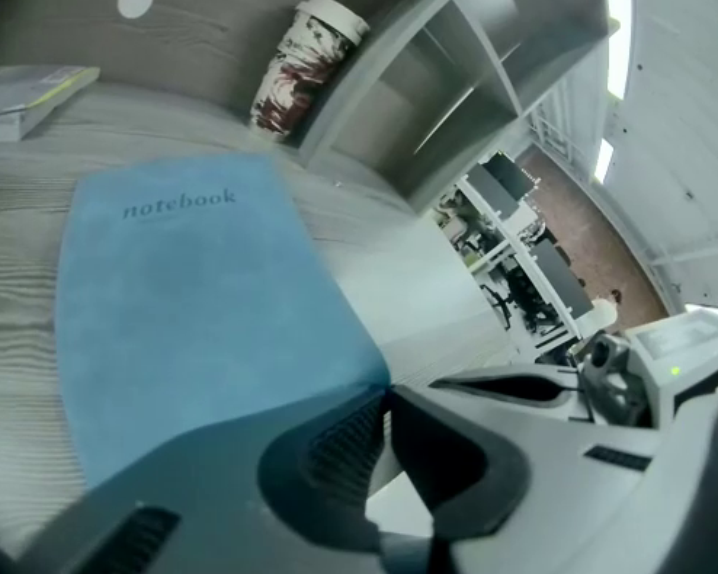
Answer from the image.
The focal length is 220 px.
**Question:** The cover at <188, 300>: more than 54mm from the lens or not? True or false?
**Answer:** true

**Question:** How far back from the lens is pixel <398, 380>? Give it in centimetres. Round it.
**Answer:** 16cm

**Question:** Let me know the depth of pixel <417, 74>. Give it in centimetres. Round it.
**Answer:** 28cm

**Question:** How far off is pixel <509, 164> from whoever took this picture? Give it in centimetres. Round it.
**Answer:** 187cm

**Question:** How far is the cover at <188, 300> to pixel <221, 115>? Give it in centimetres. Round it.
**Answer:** 27cm

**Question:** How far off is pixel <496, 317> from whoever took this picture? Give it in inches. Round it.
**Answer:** 14in

